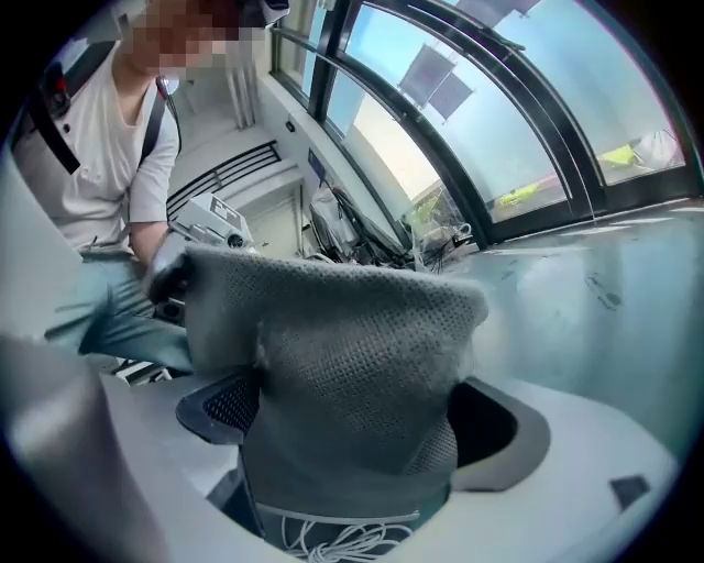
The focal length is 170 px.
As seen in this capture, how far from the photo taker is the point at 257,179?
2.275 metres

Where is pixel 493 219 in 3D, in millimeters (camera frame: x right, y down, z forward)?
(1021, -481, 943)

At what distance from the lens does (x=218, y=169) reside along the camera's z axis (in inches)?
88.50

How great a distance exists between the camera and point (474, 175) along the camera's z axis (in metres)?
0.883

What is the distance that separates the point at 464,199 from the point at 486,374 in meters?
1.195

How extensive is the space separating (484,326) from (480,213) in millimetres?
977

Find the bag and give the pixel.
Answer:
(341, 353)

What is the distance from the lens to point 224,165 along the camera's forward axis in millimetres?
2282

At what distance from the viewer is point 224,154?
7.386 ft

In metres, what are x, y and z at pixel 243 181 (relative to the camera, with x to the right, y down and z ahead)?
(-1.829, -1.739, 2.218)

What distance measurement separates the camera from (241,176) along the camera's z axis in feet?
7.859

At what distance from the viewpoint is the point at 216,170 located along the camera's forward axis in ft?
7.340

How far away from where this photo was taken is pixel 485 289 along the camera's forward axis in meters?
0.603
